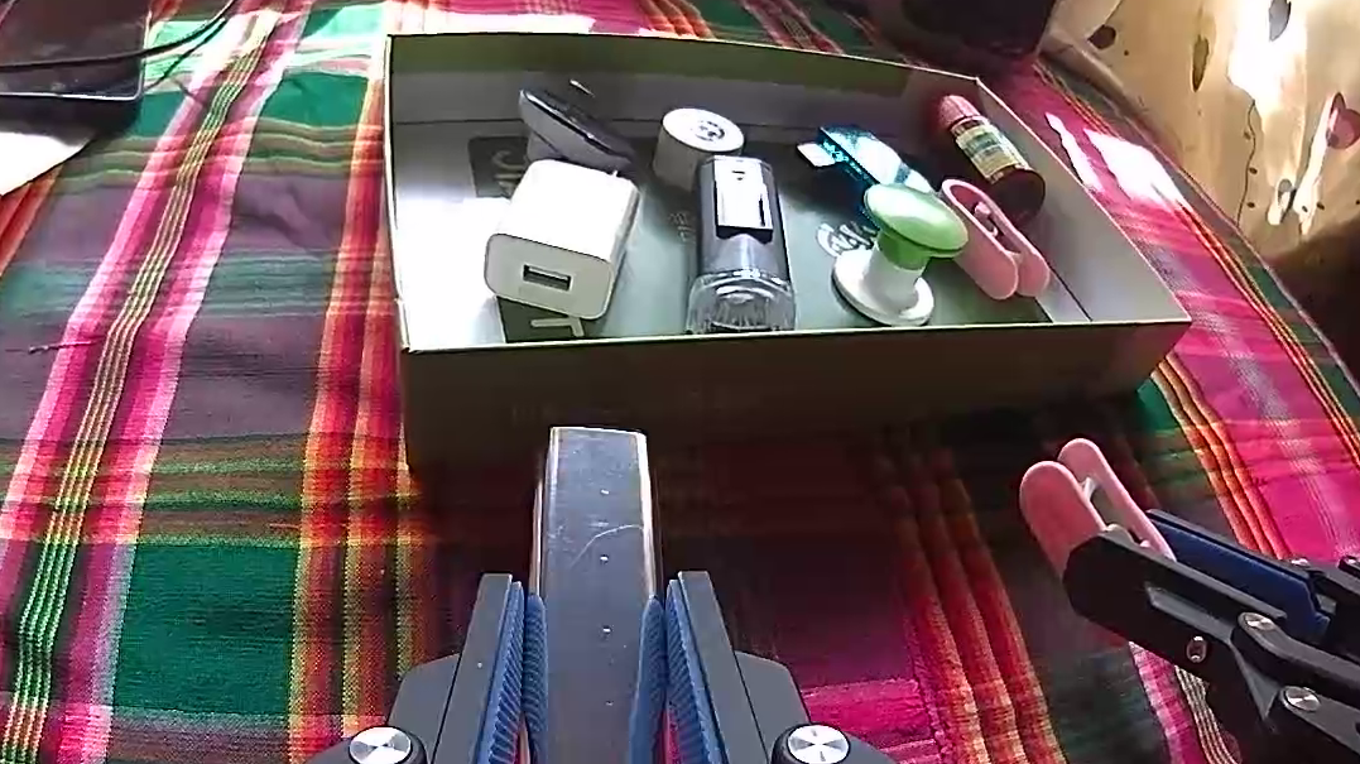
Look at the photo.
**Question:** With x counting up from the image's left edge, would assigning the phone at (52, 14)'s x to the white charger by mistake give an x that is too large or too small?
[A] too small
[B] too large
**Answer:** A

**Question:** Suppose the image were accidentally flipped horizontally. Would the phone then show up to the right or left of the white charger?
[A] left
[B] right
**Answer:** B

